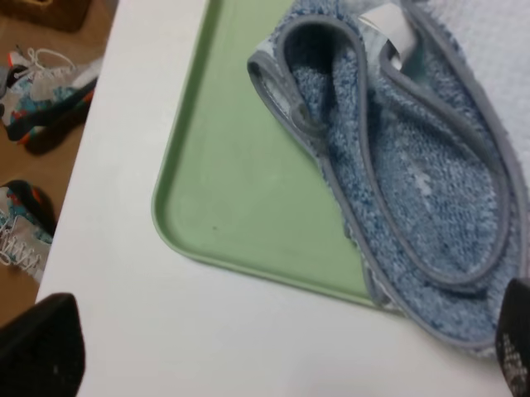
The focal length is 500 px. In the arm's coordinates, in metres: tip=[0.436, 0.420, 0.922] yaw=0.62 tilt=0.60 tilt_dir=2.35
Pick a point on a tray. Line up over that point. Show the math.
Tray: pixel (243, 204)
Going straight down, the gripper lands at: (308, 305)
Gap right in the picture ≈ -0.040 m
Gap up in the picture ≈ 0.066 m
Picture right, in the arm's axes = (cos(yaw), sin(yaw)) = (cos(0.62), sin(0.62)) = (0.814, 0.581)
Picture up, in the arm's axes = (-sin(yaw), cos(yaw)) = (-0.581, 0.814)
Move = gap right × picture right + gap up × picture up = -0.040 × (0.814, 0.581) + 0.066 × (-0.581, 0.814) = (-0.071, 0.030) m
Goal = tip + move = (0.436, 0.420) + (-0.071, 0.030) = (0.365, 0.450) m
Distance to move = √((-0.071)² + 0.030²) = 0.077 m
Already lined up (within 0.02 m)? 0.077 ≥ 0.02, so no
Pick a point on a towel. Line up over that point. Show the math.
Towel: pixel (409, 146)
Going straight down, the gripper lands at: (308, 305)
Gap right in the picture ≈ 0.056 m
Gap up in the picture ≈ 0.080 m
Picture right, in the arm's axes = (cos(yaw), sin(yaw)) = (cos(0.62), sin(0.62)) = (0.814, 0.581)
Picture up, in the arm's axes = (-sin(yaw), cos(yaw)) = (-0.581, 0.814)
Move = gap right × picture right + gap up × picture up = 0.056 × (0.814, 0.581) + 0.080 × (-0.581, 0.814) = (-0.001, 0.098) m
Goal = tip + move = (0.436, 0.420) + (-0.001, 0.098) = (0.435, 0.518) m
Distance to move = √((-0.001)² + 0.098²) = 0.098 m
Already lined up (within 0.02 m)? 0.098 ≥ 0.02, so no
